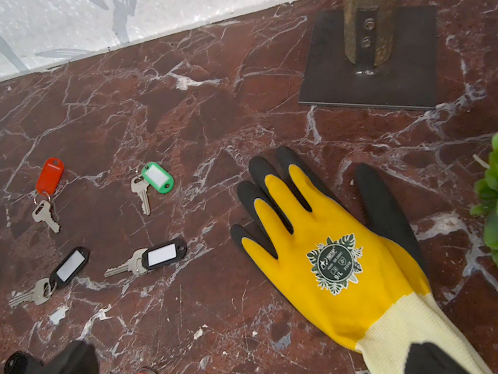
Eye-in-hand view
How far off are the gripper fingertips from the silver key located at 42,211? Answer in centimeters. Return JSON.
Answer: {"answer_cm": 40.2}
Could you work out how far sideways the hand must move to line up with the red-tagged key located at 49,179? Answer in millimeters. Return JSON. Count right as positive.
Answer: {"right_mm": -258}
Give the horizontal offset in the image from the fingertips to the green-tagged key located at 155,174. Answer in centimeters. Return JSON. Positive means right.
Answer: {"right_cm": -11.4}
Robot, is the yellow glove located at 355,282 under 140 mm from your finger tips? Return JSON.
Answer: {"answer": false}
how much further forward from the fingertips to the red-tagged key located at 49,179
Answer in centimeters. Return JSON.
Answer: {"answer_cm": 30.1}
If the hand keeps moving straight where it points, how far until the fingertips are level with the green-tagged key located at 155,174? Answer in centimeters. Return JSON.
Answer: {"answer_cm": 27.9}
